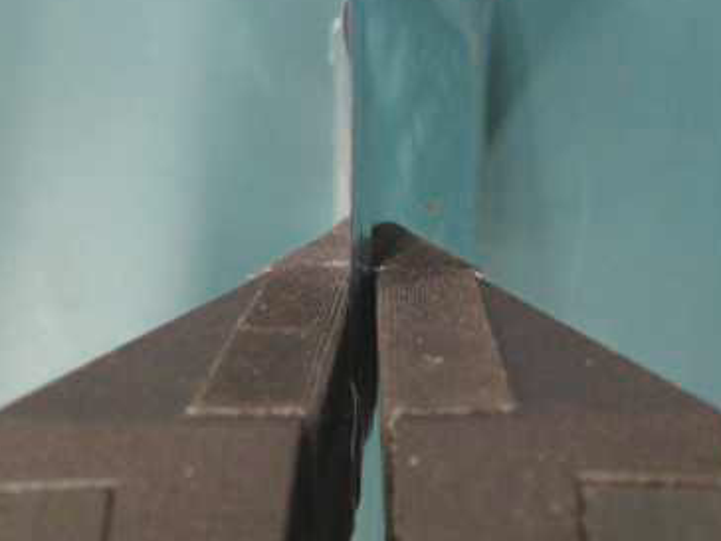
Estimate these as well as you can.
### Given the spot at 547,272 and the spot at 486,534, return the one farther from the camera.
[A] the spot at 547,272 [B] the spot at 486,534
[A] the spot at 547,272

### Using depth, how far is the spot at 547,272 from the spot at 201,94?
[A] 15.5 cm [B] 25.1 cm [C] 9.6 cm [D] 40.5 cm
[C] 9.6 cm

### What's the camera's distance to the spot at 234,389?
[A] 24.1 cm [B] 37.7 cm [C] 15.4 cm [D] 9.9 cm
[D] 9.9 cm

